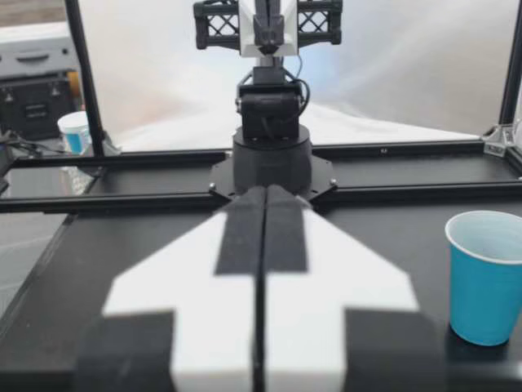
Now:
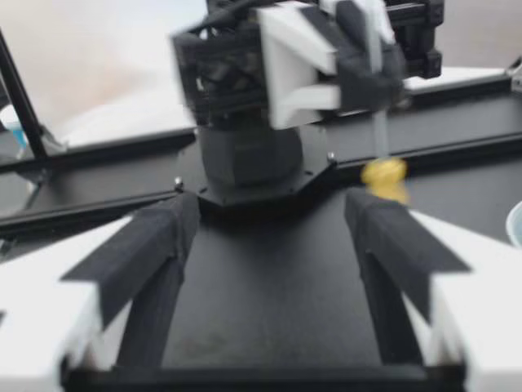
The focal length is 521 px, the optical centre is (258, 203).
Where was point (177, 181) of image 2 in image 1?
[211, 185]
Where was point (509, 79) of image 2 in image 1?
[482, 143]
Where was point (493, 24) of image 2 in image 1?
[474, 98]
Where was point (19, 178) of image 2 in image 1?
[78, 171]
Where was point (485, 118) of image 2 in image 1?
[459, 170]
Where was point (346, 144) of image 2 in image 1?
[346, 176]
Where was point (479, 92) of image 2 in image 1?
[459, 151]
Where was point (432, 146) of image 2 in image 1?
[413, 184]
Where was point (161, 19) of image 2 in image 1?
[211, 61]
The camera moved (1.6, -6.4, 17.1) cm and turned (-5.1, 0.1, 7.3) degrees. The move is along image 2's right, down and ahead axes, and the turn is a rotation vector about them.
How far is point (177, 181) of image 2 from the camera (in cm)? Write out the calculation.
Match in image 1: (211, 185)
Lens distortion: small
With the camera's turn undone = (211, 185) rotated by (5.1, -0.1, -7.3) degrees = (205, 145)
Shift in y = 145 − 181 = -36 px
Pixels from centre = 145 − 203 = -58 px
Depth = (focal length × move down − pixels from centre × move ahead) / shift = (521 × (-6.4) − (-58) × 17.1) / (-36) = (-3334.4 − (-991.8)) / (-36) = -2342.6 / (-36) = 65.1 cm
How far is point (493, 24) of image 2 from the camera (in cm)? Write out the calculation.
Match in image 1: (474, 98)
Lens distortion: small
With the camera's turn undone = (474, 98) rotated by (5.1, -0.1, -7.3) degrees = (460, 21)
Shift in x = 460 − 493 = -33 px
Pixels from centre = 460 − 258 = 202 px
Depth = (focal length × move right − pixels from centre × move ahead) / shift = (521 × 1.6 − 202 × 17.1) / (-33) = (833.6 − 3454.2) / (-33) = -2620.6 / (-33) = 79.4 cm
